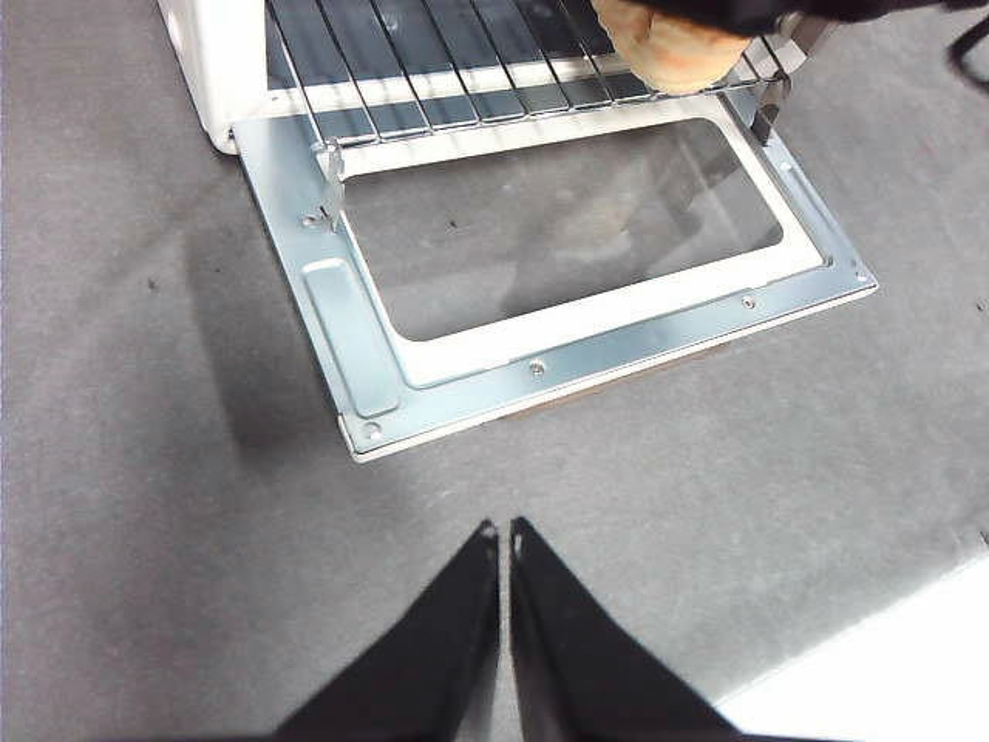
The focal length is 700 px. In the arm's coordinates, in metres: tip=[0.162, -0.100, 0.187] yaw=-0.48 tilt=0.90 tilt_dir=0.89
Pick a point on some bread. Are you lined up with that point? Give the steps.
Bread: pixel (672, 47)
Spot straight below the gripper: (403, 647)
Error right in the picture ≈ 0.084 m
Error up in the picture ≈ 0.223 m
Picture right, in the arm's axes = (cos(yaw), sin(yaw)) = (cos(-0.48), sin(-0.48)) = (0.887, -0.462)
Picture up, in the arm's axes = (-sin(yaw), cos(yaw)) = (0.462, 0.887)
Move = error right × picture right + error up × picture up = 0.084 × (0.887, -0.462) + 0.223 × (0.462, 0.887) = (0.178, 0.159) m
Target = tip + move = (0.162, -0.100) + (0.178, 0.159) = (0.340, 0.059) m
Length of the move = √(0.178² + 0.159²) = 0.239 m
Lined up (within 0.02 m)? 0.239 ≥ 0.02, so no
